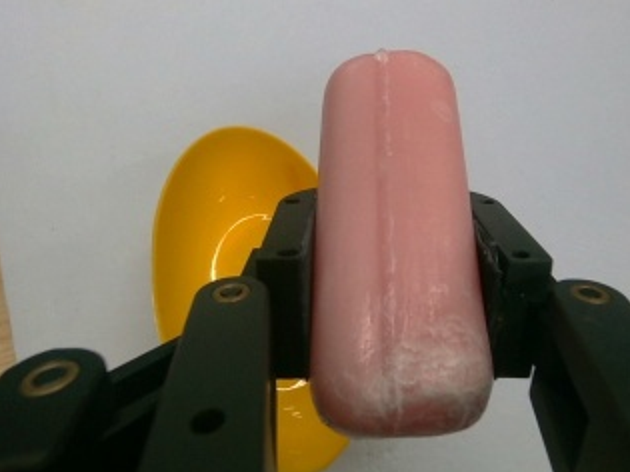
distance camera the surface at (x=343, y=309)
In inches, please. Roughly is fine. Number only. 3
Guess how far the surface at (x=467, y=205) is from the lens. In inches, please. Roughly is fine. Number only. 3
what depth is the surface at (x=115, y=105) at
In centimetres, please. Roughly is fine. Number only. 24
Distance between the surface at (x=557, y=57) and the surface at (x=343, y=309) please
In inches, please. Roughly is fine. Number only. 11
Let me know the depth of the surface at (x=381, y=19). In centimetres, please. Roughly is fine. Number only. 27
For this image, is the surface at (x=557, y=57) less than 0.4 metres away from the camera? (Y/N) Y.
